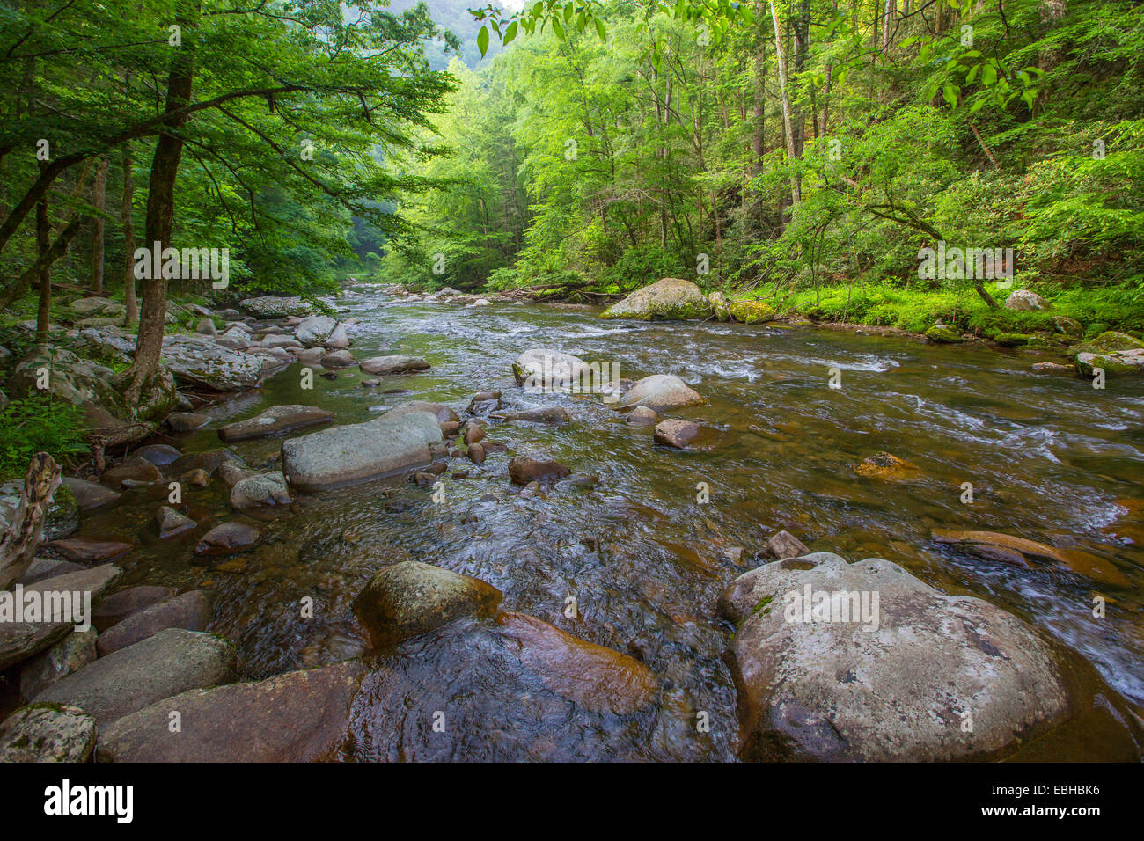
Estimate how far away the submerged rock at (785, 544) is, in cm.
369.1
